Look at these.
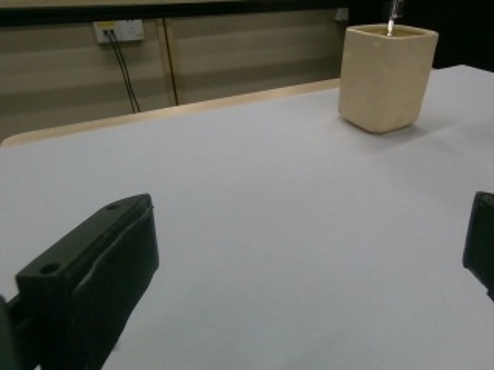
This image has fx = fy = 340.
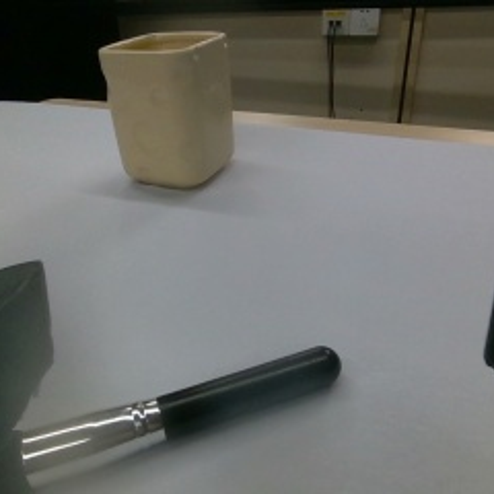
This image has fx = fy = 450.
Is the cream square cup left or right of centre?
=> Left.
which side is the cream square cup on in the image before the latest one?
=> Right.
